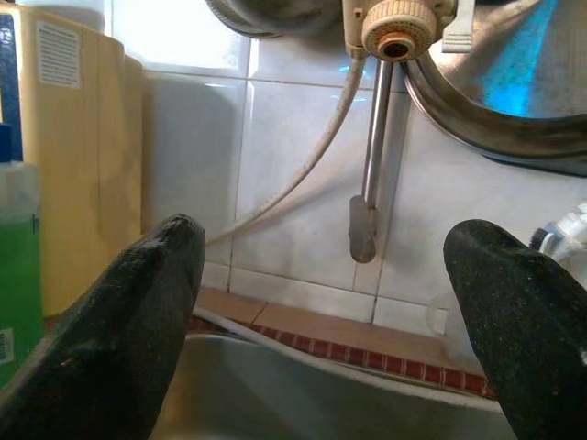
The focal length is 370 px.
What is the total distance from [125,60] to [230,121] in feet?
0.429

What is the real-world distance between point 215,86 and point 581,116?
1.236ft

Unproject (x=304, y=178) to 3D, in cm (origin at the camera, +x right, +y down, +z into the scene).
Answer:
(1.1, -3.9, 40.4)

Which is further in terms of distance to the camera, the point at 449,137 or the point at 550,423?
the point at 449,137

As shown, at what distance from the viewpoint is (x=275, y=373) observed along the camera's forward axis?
1.305 ft

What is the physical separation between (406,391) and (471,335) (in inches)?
12.04

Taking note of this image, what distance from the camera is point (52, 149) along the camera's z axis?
1.052 feet

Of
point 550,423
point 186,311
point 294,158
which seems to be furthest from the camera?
point 294,158

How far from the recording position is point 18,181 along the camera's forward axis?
0.829ft

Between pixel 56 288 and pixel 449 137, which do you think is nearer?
pixel 56 288

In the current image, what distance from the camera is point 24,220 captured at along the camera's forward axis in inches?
10.17

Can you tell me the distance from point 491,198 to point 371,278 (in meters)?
0.161

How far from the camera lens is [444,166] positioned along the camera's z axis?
1.339 ft

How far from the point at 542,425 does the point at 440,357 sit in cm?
37.4

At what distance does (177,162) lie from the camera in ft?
1.584

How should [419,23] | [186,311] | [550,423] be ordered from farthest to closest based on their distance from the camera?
[419,23] > [186,311] > [550,423]

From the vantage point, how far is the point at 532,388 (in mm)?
67

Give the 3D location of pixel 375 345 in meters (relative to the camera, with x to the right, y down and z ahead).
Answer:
(0.092, 0.148, 0.416)

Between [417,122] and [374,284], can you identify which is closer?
[417,122]

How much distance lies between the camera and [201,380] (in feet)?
1.331

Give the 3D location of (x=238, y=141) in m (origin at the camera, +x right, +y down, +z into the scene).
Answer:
(-0.070, -0.091, 0.460)

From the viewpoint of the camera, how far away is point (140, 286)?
65mm

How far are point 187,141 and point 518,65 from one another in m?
0.368
